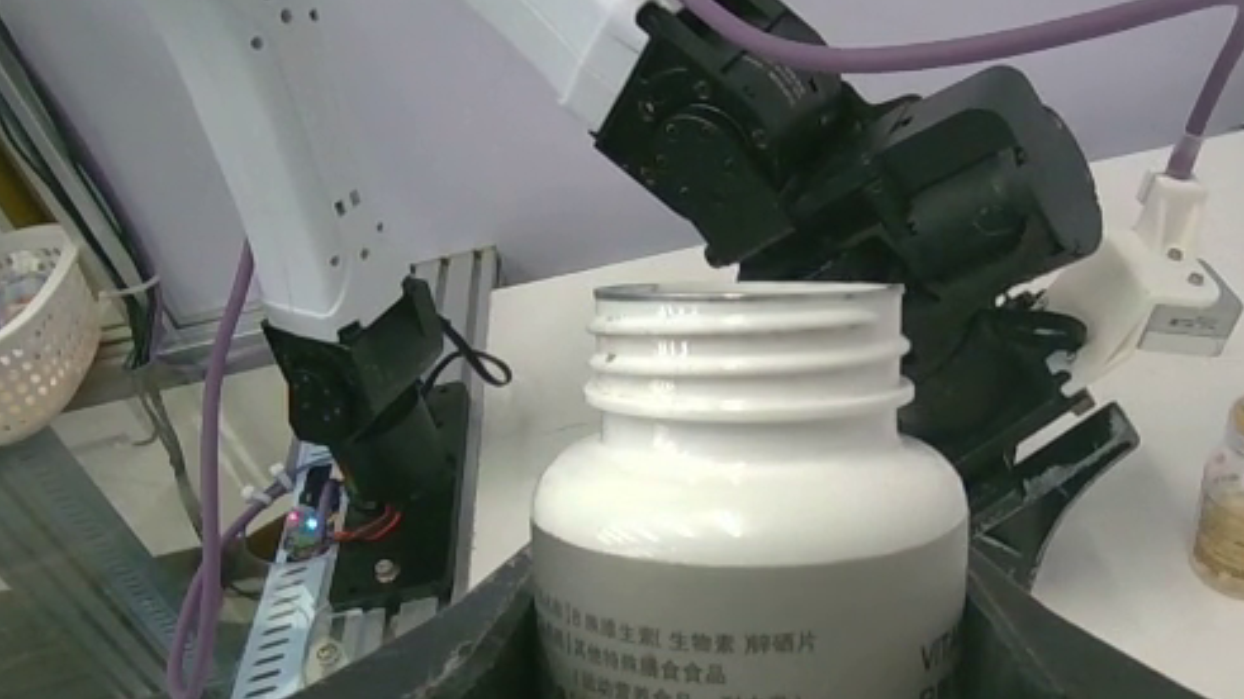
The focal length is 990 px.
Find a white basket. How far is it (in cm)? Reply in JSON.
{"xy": [19, 376], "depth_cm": 71.5}
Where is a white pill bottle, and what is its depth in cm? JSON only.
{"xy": [751, 553], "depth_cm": 9.6}
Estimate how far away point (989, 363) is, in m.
0.39
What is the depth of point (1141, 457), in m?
0.56
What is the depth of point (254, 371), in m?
0.81
